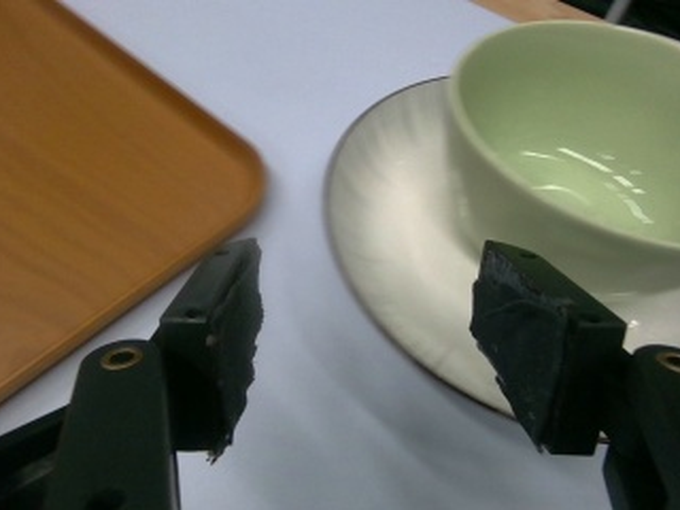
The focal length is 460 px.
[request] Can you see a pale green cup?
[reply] yep
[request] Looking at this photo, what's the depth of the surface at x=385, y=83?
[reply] 28.4 cm
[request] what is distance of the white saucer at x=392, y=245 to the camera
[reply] 20.3 cm
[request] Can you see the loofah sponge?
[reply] nope
